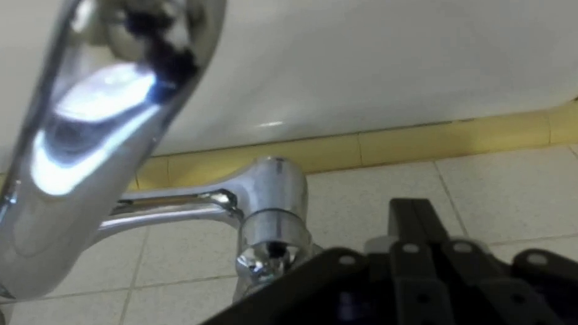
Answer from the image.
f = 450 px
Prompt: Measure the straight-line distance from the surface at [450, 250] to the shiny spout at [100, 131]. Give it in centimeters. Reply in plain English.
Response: The 3D distance between the surface at [450, 250] and the shiny spout at [100, 131] comes to 9.4 cm.

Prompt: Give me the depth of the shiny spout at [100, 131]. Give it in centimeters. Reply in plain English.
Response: Along the camera's viewing axis, the shiny spout at [100, 131] is 10.0 cm out.

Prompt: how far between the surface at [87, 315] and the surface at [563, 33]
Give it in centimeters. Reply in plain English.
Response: The real-world distance between the surface at [87, 315] and the surface at [563, 33] is approximately 36.5 cm.

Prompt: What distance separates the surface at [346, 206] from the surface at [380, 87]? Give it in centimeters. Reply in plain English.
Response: The estimated distance from the surface at [380, 87] to the surface at [346, 206] is 9.2 cm.

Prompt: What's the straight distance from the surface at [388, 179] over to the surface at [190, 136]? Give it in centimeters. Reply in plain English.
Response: The real-world distance between the surface at [388, 179] and the surface at [190, 136] is approximately 15.8 cm.

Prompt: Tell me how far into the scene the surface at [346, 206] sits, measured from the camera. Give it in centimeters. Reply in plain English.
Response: The distance between the camera and the surface at [346, 206] comes out to 32.8 cm.

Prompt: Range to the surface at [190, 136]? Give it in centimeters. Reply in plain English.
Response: The distance between the camera and the surface at [190, 136] comes out to 36.2 cm.

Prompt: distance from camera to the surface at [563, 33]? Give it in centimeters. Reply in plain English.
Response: The depth of the surface at [563, 33] is 30.8 cm.

